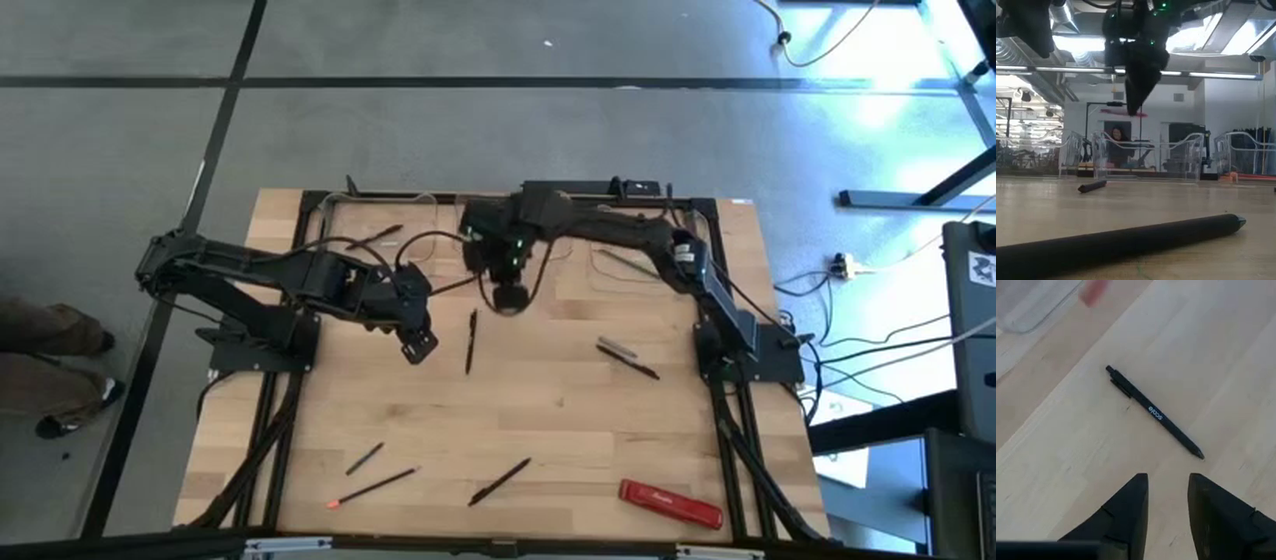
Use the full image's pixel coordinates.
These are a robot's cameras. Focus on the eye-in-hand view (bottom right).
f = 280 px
how far ahead along the gripper direction is the black pen at (1155, 412)
Reply in plain English.
Answer: I'd say 20.8 cm.
does the gripper's pointing line pass within 3.9 cm of the black pen at (1155, 412)
True or false?
Answer: true
